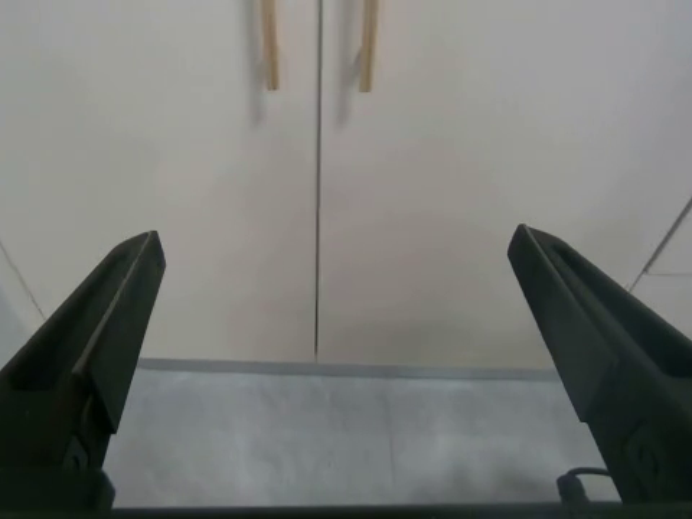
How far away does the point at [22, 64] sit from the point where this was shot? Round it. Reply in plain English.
The estimated depth of the point at [22, 64] from the camera is 38 cm.
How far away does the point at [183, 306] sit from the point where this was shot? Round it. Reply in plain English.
The estimated depth of the point at [183, 306] from the camera is 60 cm.
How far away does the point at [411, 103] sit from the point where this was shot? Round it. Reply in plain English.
The estimated depth of the point at [411, 103] from the camera is 42 cm.
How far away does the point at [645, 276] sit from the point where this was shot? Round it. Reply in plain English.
The estimated depth of the point at [645, 276] from the camera is 59 cm.
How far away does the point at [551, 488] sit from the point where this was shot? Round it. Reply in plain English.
The estimated depth of the point at [551, 488] from the camera is 69 cm.
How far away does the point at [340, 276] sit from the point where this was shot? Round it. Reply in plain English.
The estimated depth of the point at [340, 276] from the camera is 58 cm.
